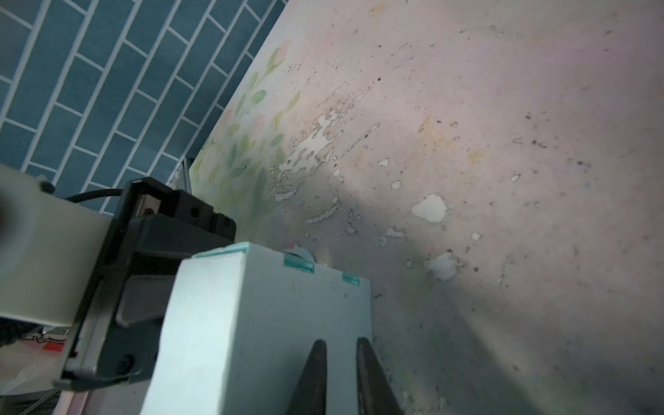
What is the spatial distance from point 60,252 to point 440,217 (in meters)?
0.195

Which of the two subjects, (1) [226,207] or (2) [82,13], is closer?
(1) [226,207]

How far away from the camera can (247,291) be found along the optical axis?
0.262 ft

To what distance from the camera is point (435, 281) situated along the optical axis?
5.41 inches

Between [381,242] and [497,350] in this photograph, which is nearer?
[497,350]

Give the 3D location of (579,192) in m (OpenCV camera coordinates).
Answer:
(0.114, -0.011, 0.110)

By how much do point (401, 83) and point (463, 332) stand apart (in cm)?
18.1

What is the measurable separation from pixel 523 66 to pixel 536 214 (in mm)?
90

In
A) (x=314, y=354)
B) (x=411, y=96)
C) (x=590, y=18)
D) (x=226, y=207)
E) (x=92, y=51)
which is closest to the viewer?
(x=314, y=354)

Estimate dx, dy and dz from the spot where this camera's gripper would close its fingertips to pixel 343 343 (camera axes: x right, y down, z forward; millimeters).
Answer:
(4, 11, 26)

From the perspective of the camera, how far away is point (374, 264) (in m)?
0.165

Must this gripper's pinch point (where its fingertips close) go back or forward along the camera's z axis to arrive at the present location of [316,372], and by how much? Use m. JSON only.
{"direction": "back", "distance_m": 0.020}

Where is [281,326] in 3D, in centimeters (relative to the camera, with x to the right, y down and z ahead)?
(-2.1, 3.9, 8.9)

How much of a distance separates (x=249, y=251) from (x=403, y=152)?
13.7 cm

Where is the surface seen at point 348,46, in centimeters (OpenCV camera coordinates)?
(1.2, -18.4, 26.9)

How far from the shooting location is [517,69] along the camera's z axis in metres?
0.145

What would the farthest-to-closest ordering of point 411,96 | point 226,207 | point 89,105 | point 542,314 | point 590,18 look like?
point 89,105, point 226,207, point 411,96, point 590,18, point 542,314

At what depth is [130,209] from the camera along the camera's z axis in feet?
0.439

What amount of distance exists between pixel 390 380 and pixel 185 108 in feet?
1.987

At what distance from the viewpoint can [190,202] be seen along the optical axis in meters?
0.162

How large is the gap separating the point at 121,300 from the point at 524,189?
0.204m

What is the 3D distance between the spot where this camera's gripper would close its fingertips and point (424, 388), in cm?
6.6

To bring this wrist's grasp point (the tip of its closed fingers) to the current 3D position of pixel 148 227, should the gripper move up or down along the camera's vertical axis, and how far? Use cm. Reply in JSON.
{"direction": "up", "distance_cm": 4.6}

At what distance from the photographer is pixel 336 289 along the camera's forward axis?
4.85 inches

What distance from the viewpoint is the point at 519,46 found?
14.9 centimetres

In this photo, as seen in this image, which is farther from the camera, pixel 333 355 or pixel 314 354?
pixel 333 355

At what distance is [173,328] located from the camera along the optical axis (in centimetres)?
8.8
